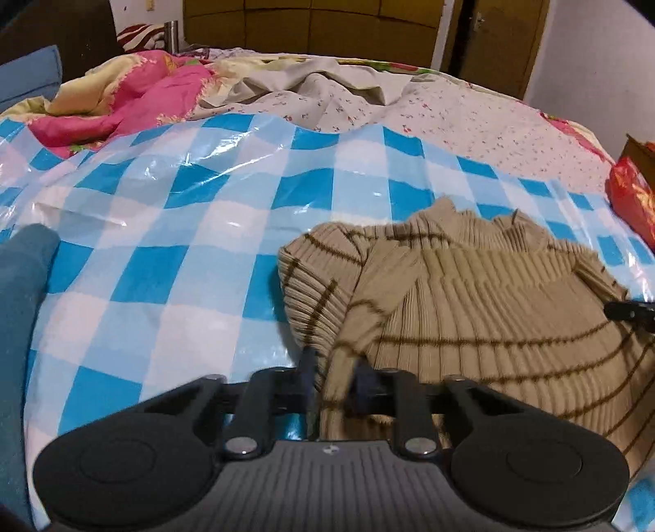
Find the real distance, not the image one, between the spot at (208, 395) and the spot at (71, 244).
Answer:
10.3 inches
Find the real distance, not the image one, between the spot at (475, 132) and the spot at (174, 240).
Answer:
23.3 inches
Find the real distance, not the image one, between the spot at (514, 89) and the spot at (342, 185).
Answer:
114.5 inches
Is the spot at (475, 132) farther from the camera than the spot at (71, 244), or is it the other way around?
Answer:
The spot at (475, 132)
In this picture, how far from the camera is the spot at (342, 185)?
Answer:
11.2 inches
